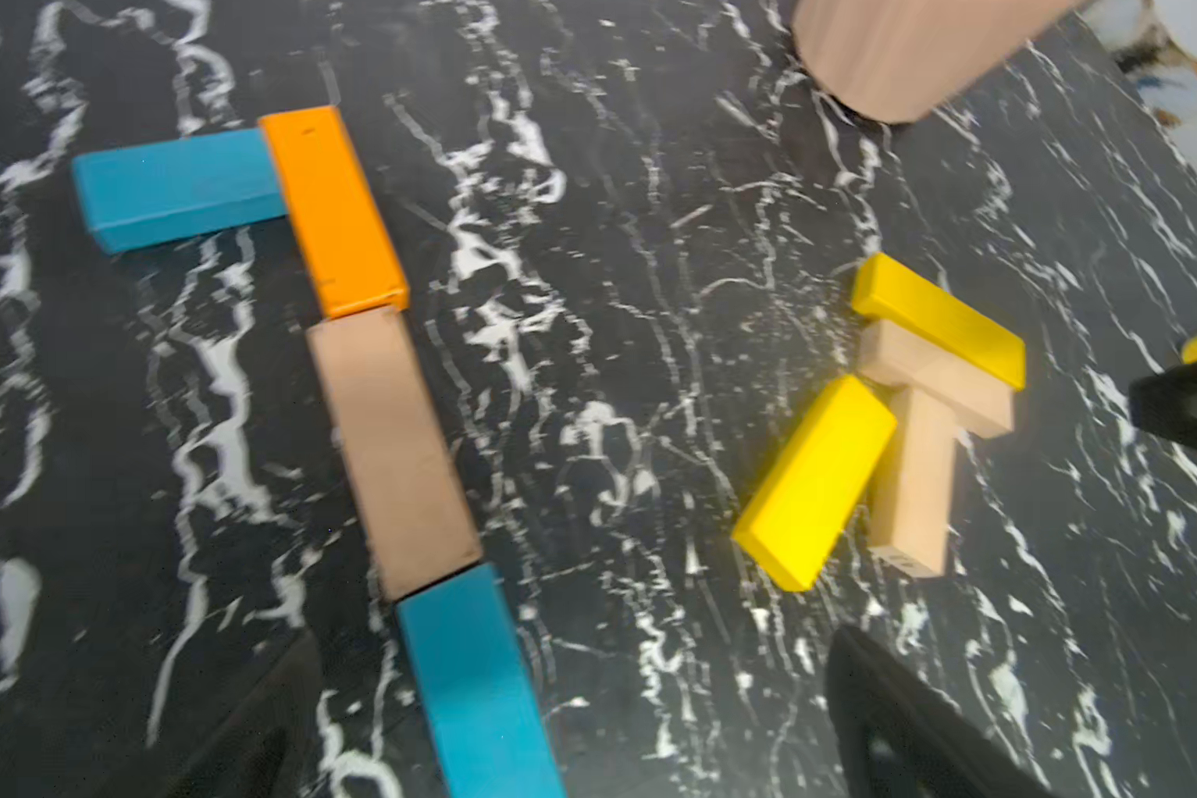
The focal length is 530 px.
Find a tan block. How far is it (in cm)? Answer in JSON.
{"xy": [400, 472], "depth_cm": 17.1}
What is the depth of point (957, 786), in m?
0.067
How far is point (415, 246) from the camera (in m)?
0.219
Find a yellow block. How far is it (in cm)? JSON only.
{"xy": [796, 514], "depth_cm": 20.3}
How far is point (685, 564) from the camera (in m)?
0.200
